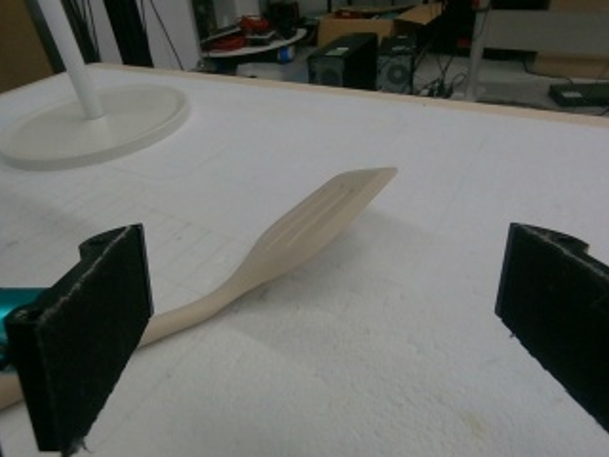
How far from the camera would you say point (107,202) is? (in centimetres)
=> It's 32.2 cm away.
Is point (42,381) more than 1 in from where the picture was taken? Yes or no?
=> Yes
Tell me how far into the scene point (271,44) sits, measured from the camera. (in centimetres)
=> Roughly 291.9 cm.
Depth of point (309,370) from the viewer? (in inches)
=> I'd say 7.5 in.
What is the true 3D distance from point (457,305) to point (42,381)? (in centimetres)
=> Roughly 19.5 cm in a straight line.
